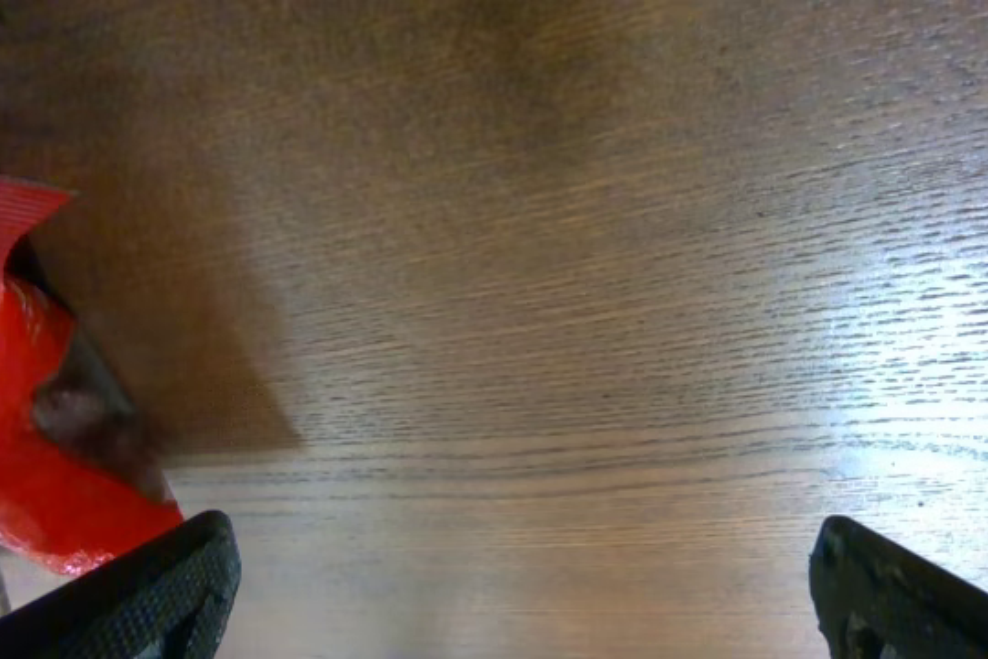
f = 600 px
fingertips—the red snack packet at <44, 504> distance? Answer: 17.9 centimeters.
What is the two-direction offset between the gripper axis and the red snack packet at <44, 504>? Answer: 15.3 centimeters left, then 5.8 centimeters down.
